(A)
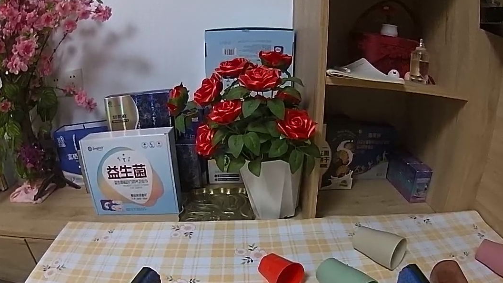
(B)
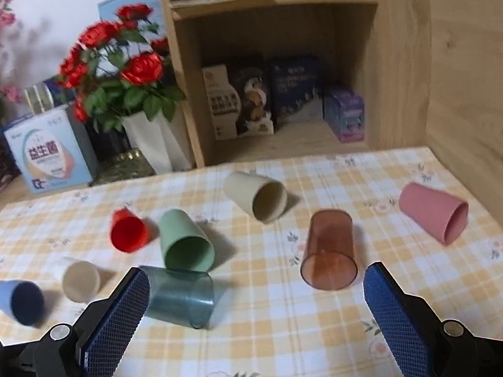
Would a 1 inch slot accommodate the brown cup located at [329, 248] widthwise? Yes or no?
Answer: No
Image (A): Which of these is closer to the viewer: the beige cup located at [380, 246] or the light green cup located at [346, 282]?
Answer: The light green cup
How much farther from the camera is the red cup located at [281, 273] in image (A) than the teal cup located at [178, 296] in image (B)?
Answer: 9.0 inches
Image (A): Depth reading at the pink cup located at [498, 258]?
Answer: Around 20.1 inches
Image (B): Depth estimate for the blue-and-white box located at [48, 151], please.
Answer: Around 27.4 inches
